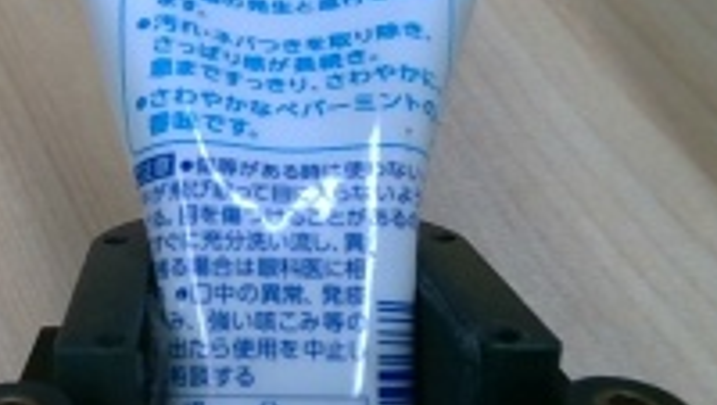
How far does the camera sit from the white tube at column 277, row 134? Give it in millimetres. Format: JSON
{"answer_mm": 78}

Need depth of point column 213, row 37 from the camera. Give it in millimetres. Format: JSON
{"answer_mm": 78}

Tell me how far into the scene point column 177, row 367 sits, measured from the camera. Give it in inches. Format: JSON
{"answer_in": 3.1}

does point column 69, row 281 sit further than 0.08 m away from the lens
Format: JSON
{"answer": true}

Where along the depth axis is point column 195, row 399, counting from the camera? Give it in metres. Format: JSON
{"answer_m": 0.078}

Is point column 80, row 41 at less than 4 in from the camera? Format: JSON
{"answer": false}

